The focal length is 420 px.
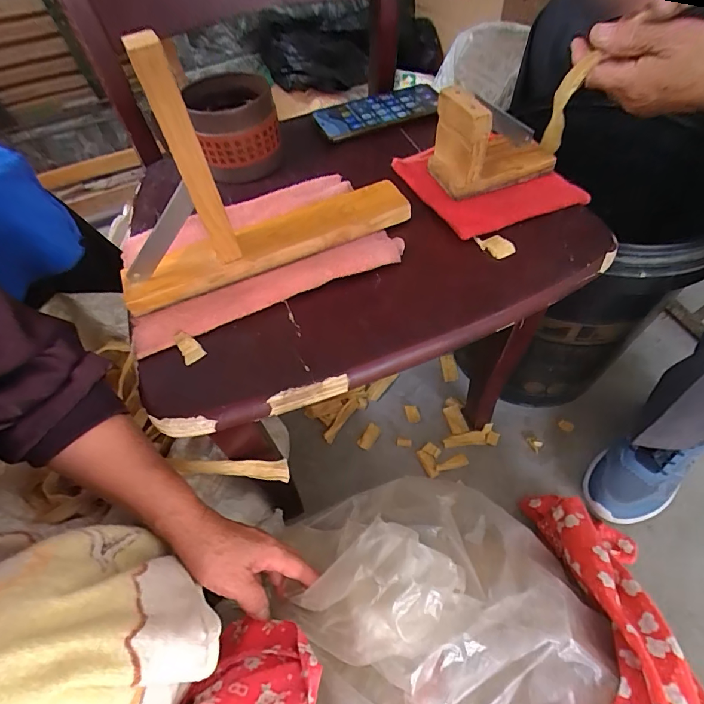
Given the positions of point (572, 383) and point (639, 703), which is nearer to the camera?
point (639, 703)

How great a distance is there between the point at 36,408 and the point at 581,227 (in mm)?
482

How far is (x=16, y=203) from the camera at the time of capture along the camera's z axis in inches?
18.30

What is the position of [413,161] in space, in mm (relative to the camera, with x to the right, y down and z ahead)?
(67, -207, 456)

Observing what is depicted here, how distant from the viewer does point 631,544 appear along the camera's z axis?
623 mm

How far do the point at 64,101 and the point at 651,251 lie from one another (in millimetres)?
1202

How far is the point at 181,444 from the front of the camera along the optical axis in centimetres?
43.4

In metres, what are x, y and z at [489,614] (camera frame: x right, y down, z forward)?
(0.123, 0.235, 0.375)

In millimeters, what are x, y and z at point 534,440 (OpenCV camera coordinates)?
(314, 153, 720)

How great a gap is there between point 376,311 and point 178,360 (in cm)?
16.2

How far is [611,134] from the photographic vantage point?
0.552m

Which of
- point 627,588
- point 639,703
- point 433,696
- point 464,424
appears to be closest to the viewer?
point 433,696

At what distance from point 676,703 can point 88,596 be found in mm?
506

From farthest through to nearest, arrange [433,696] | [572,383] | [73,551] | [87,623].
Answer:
[572,383] → [433,696] → [73,551] → [87,623]

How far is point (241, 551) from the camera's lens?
362 millimetres

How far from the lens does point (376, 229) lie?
392 mm

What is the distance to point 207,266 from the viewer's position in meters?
0.361

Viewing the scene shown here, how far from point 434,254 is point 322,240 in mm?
103

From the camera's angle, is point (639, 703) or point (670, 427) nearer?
point (639, 703)

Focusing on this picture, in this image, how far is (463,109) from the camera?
1.197 feet

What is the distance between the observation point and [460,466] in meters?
0.705

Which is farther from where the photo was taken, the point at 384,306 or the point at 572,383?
the point at 572,383
